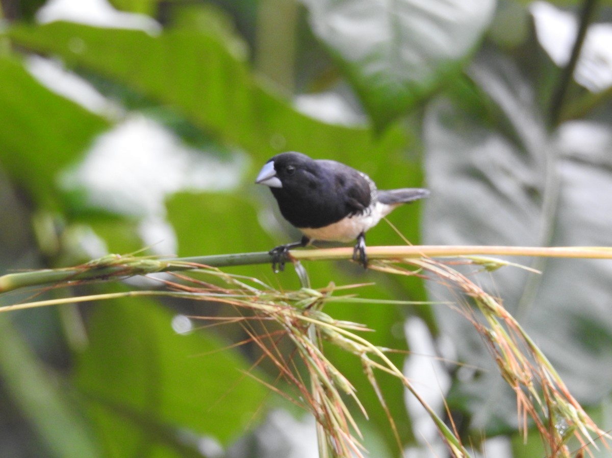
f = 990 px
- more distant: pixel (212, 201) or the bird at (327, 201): pixel (212, 201)
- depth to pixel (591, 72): 78.2 centimetres
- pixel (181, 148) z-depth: 77.5 centimetres
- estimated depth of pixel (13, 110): 72.5 centimetres
